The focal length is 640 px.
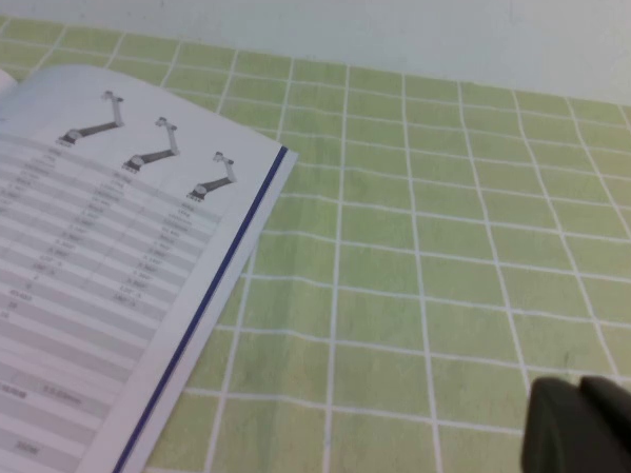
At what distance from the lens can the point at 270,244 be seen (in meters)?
0.36

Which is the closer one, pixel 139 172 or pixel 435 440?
pixel 435 440

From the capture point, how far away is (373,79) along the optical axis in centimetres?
53.8

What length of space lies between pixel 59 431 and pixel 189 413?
0.164 feet

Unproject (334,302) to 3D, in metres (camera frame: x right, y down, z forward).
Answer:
(0.010, 0.034, 0.330)

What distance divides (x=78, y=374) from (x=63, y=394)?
0.01 m

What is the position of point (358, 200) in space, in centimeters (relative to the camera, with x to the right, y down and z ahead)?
(2.7, -2.3, 40.2)

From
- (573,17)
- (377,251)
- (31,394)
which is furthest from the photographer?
(573,17)

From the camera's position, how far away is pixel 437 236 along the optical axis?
38.5 cm

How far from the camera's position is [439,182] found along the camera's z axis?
431 mm

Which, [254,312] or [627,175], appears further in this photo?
[627,175]

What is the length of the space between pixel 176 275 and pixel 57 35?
30.3 cm

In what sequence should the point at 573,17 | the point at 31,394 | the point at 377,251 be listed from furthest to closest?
the point at 573,17, the point at 377,251, the point at 31,394

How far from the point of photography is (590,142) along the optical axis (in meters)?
0.50

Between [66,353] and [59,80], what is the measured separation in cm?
24.2

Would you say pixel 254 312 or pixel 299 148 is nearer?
pixel 254 312

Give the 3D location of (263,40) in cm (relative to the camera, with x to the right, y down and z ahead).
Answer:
(-4.3, -16.5, 54.5)

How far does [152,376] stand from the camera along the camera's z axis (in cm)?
27.7

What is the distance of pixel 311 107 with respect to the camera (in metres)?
0.49

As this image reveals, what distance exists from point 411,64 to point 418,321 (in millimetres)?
293

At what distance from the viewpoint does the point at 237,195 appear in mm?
382

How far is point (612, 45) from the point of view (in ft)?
1.73

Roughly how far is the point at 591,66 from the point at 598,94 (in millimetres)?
28
